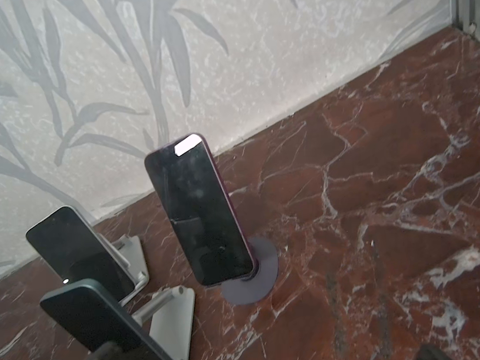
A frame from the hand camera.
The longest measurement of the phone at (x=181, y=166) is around 14.5 cm.
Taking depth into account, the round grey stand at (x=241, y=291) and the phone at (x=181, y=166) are 16.3 cm apart.
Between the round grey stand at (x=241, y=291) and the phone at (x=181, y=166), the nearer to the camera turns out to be the phone.
